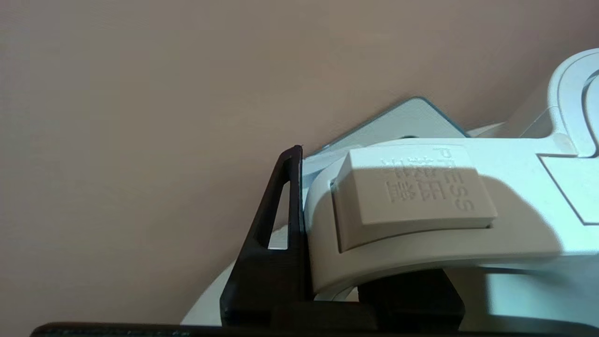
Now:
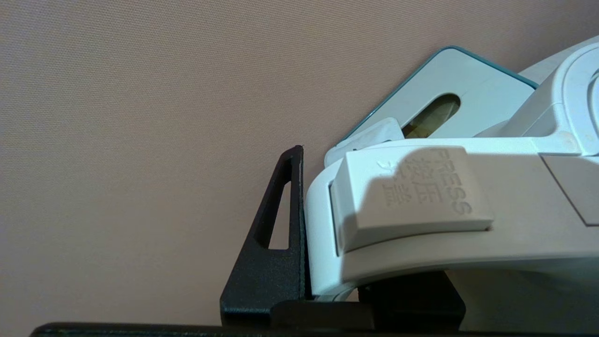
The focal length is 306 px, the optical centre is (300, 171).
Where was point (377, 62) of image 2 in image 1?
[356, 94]
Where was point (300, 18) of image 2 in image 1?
[305, 37]
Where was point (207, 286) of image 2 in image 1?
[135, 275]
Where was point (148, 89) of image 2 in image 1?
[142, 59]
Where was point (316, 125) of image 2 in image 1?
[290, 136]
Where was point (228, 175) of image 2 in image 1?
[194, 164]
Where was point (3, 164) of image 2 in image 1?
out of view
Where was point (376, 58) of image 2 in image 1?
[356, 90]
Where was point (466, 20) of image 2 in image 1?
[431, 80]
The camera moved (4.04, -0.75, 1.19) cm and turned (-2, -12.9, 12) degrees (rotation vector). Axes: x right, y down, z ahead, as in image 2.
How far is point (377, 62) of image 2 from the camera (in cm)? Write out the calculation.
In image 1: (356, 94)
Lens distortion: small
With the camera's turn undone = (356, 94) rotated by (2, 12.9, -12) degrees = (412, 59)
Shift in x = 412 - 377 = 35 px
Pixels from centre = 412 - 300 = 112 px
Depth = (focal length · move right - pixels from centre · move ahead) / shift = (306 · 4.04 - 112 · 1.19) / 35 = (1236.24 - 133.28) / 35 = 1102.96 / 35 = 31.5 cm
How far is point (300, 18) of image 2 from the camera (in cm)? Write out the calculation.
In image 1: (305, 37)
Lens distortion: small
With the camera's turn undone = (305, 37) rotated by (2, 12.9, -12) degrees = (345, 16)
Shift in x = 345 - 300 = 45 px
Pixels from centre = 345 - 300 = 45 px
Depth = (focal length · move right - pixels from centre · move ahead) / shift = (306 · 4.04 - 45 · 1.19) / 45 = (1236.24 - 53.55) / 45 = 1182.69 / 45 = 26.3 cm
